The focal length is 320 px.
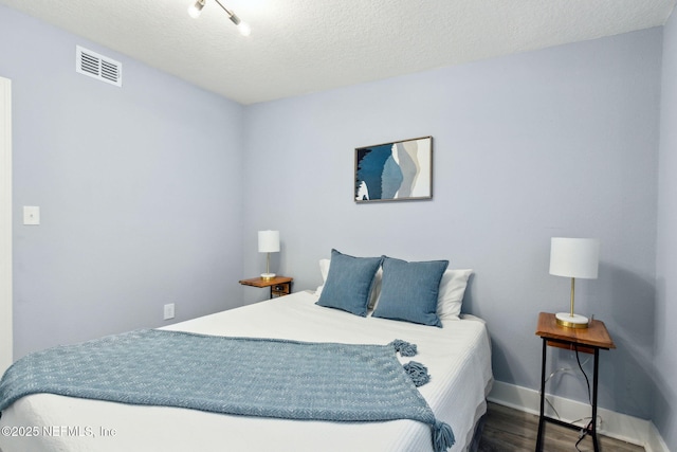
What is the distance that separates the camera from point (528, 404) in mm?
2188

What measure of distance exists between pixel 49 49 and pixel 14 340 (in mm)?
1889

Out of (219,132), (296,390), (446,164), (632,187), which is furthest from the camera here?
(219,132)

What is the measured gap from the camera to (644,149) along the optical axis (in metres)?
1.91

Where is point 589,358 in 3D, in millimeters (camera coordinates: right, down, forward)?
(1601, 843, 2041)

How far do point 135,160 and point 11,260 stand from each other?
1056 millimetres

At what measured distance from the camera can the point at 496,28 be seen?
2.00 meters

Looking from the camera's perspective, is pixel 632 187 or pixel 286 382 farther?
pixel 632 187

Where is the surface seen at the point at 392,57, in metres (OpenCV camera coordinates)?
(0.41, -1.26, 2.40)

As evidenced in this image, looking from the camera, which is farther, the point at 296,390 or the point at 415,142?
the point at 415,142

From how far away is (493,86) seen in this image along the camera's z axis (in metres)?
2.34

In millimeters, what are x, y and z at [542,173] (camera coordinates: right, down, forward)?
(1381, -359, 2172)

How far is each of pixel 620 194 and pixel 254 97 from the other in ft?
10.4

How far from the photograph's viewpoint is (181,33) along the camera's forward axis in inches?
85.0

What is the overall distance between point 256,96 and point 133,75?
3.57 feet

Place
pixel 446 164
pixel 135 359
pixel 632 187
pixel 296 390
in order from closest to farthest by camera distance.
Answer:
pixel 296 390 < pixel 135 359 < pixel 632 187 < pixel 446 164

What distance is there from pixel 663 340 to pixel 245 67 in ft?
10.8

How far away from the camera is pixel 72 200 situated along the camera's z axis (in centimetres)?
225

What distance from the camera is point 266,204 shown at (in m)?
3.44

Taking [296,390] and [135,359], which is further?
[135,359]

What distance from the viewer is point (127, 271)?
256cm

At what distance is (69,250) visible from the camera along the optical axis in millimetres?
2232

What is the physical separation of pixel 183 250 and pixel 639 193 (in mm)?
3450
